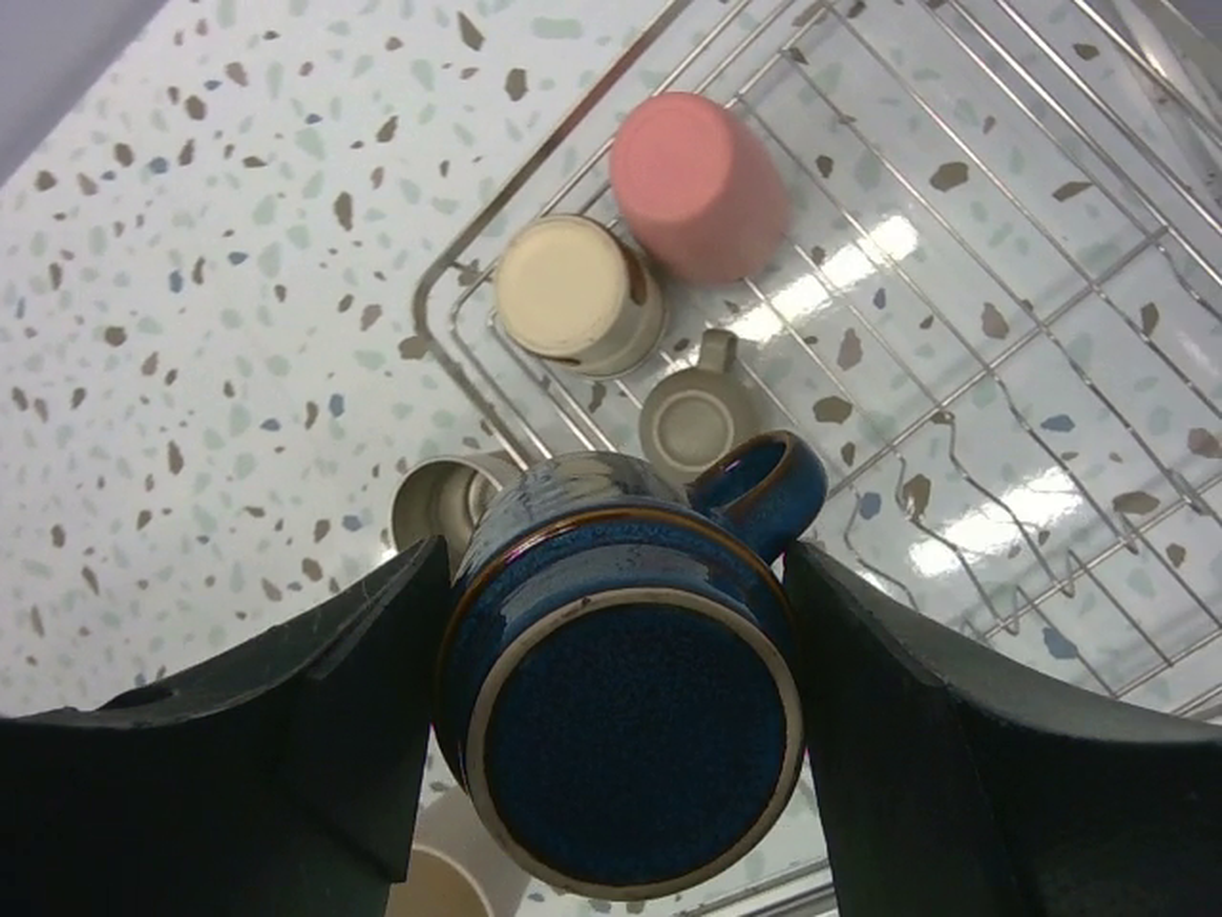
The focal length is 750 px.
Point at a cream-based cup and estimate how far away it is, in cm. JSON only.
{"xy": [569, 291], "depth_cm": 33.9}
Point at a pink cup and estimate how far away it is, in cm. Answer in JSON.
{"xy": [697, 182], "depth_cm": 29.8}
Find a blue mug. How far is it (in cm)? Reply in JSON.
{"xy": [631, 631], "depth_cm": 10.7}
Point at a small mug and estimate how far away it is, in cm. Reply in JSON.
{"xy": [692, 411], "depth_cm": 36.2}
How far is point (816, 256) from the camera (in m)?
0.415
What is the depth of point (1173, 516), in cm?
38.2
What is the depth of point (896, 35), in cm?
39.1
